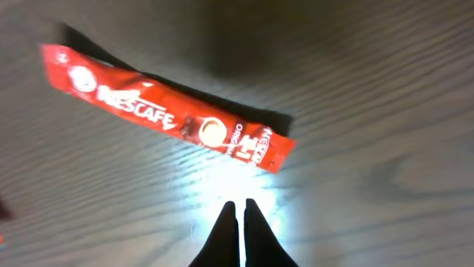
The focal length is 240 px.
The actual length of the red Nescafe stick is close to 16.7 cm.
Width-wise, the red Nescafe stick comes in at 2.8 cm.
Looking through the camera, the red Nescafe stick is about 15.0 cm away.
